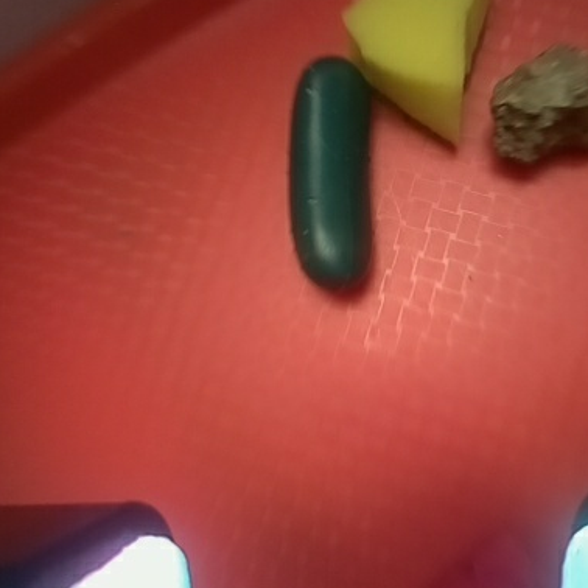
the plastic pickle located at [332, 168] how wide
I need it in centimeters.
2.5 cm

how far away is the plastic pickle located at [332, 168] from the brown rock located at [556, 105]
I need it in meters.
0.066 m

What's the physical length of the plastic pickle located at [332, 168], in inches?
2.9 in

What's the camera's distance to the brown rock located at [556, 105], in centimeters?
13.7 cm

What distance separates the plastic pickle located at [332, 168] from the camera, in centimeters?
15.4 cm

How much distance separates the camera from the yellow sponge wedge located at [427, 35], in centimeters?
14.4 cm

